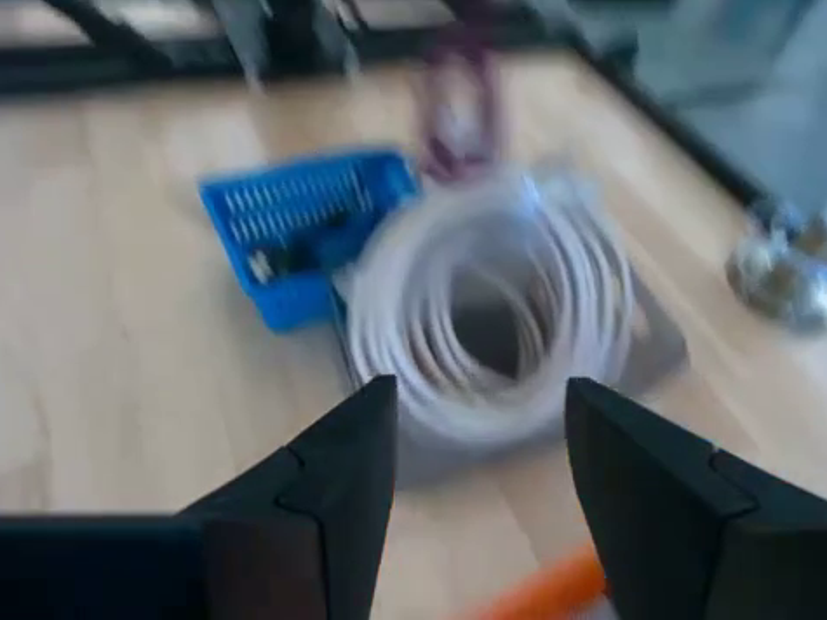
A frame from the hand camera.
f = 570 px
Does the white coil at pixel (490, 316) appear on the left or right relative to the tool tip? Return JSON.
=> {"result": "right"}
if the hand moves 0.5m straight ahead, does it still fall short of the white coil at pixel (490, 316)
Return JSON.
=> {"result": false}
